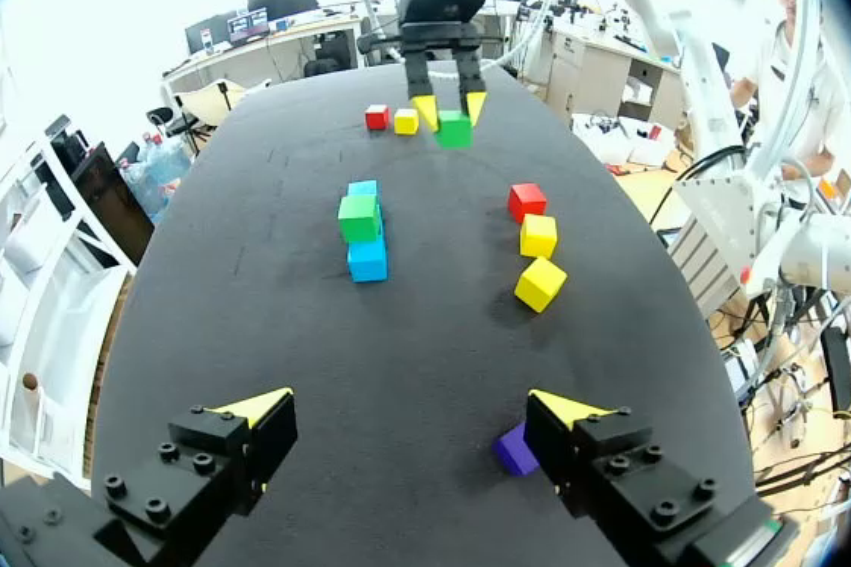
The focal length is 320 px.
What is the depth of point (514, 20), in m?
1.839
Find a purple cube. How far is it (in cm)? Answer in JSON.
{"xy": [510, 446], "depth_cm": 17.3}
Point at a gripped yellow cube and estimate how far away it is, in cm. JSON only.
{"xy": [405, 119], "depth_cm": 42.9}
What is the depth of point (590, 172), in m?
0.387
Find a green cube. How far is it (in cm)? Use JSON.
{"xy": [358, 214], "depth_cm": 25.8}
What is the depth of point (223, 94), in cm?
136.5
